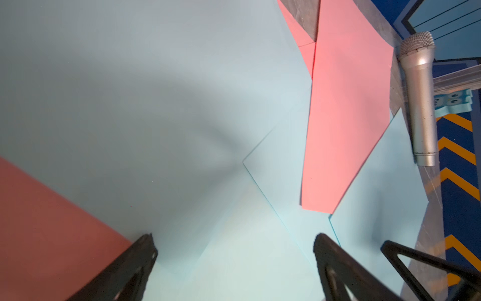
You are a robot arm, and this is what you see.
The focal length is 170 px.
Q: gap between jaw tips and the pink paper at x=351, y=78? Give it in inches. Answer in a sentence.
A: The gap from the gripper tips to the pink paper at x=351, y=78 is around 10.2 in.
